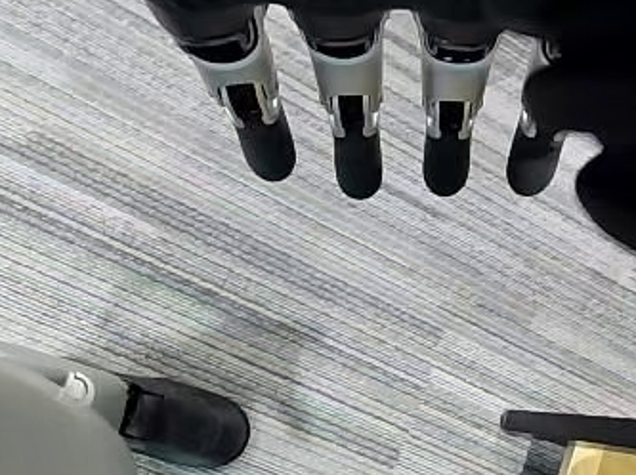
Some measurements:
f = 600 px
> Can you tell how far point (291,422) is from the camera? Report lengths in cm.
56.1 cm
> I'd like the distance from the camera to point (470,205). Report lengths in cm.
65.6 cm
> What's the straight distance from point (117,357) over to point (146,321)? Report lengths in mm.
40 mm
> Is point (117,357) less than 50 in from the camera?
Yes
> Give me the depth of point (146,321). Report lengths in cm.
56.2 cm
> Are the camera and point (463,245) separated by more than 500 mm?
Yes
